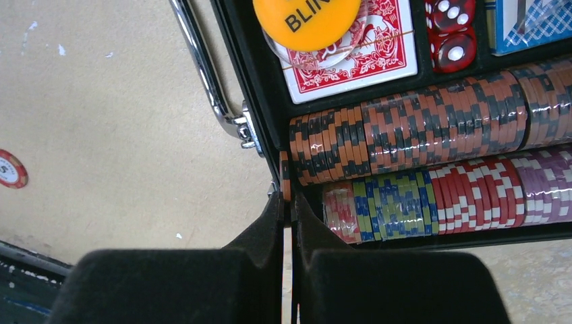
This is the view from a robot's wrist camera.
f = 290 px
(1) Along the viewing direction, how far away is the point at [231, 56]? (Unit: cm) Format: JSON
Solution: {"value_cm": 14.5}
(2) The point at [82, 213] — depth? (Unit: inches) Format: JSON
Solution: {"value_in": 10.6}
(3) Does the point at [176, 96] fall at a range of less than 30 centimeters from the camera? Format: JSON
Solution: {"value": true}
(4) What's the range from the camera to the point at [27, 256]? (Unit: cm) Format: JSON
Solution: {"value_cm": 32.0}
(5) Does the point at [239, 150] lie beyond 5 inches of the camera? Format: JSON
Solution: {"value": true}
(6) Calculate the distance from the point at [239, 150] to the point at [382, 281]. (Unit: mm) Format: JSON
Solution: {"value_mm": 184}
